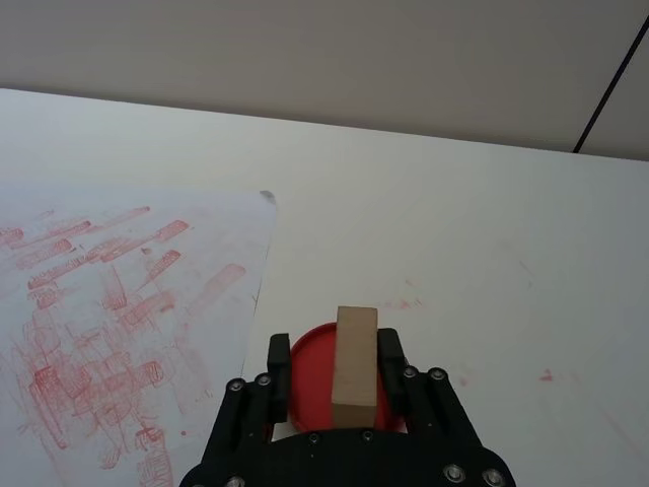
The spot at (497, 396) is at a depth of 8.1 inches.
The spot at (498, 96) is at a depth of 12.9 inches.
The image puts the spot at (30, 415) at a depth of 7.2 inches.
Looking at the spot at (562, 168) and the spot at (235, 285), what sits nearer the lens is the spot at (235, 285).
The distance from the spot at (235, 285) to the spot at (30, 415) is 4.4 inches.
The distance separating the spot at (76, 229) and the spot at (497, 396) is roughly 10.3 inches.
The spot at (76, 229) sits 9.7 inches from the camera.
The Euclidean distance from the spot at (498, 96) to the spot at (140, 298) measures 12.2 inches.
